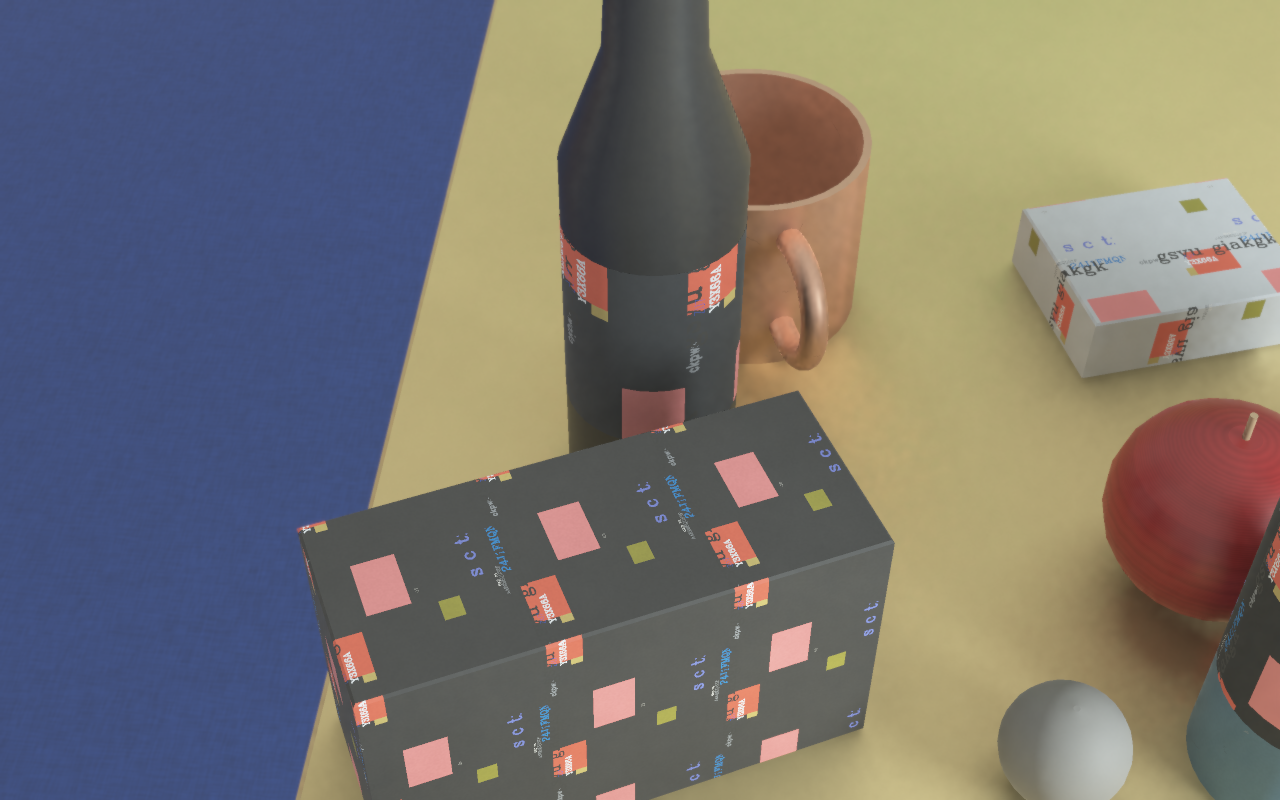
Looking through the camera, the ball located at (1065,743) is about 49.3 cm away.
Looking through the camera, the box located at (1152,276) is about 65.0 cm away.
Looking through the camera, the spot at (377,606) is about 45.7 cm away.
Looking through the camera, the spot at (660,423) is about 56.6 cm away.
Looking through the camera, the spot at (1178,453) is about 53.7 cm away.
